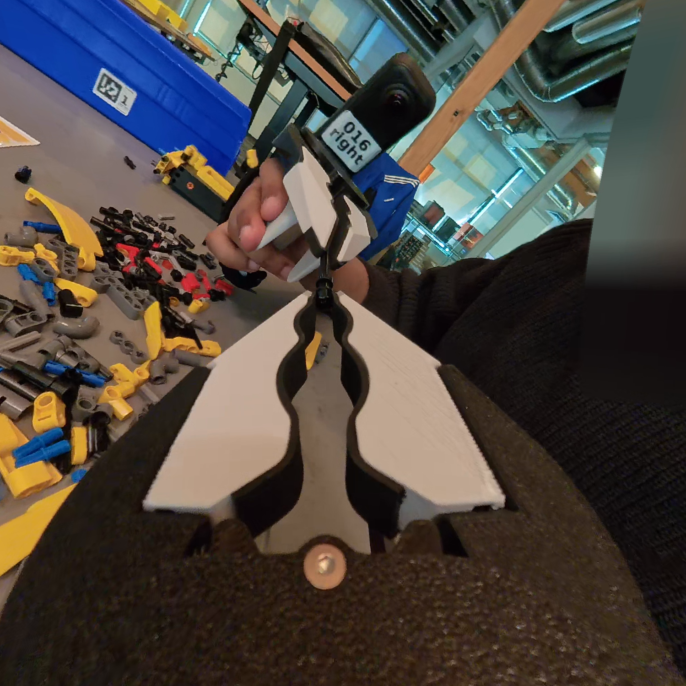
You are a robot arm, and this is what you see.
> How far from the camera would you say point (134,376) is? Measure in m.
Looks like 0.178 m.
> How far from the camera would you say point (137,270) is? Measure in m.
Looks like 0.244 m.
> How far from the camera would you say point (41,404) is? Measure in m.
Looks like 0.141 m.
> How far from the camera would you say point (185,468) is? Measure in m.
Looks like 0.069 m.
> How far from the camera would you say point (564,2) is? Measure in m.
Looks like 2.422 m.
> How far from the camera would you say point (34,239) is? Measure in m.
Looks like 0.197 m.
